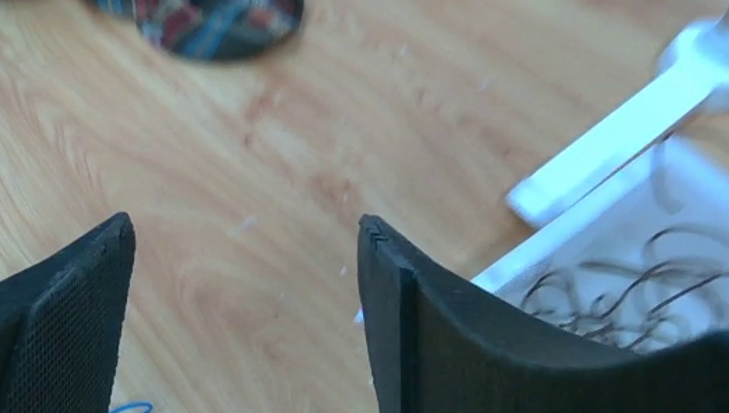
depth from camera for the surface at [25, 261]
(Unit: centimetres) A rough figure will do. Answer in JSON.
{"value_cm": 36}

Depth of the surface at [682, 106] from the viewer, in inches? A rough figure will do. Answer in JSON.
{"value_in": 16}

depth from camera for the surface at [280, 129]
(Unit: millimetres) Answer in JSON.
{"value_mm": 419}

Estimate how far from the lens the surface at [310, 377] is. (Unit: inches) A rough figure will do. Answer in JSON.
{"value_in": 13}

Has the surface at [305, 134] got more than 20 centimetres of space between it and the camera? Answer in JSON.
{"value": true}

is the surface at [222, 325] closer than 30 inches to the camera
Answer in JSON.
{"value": true}

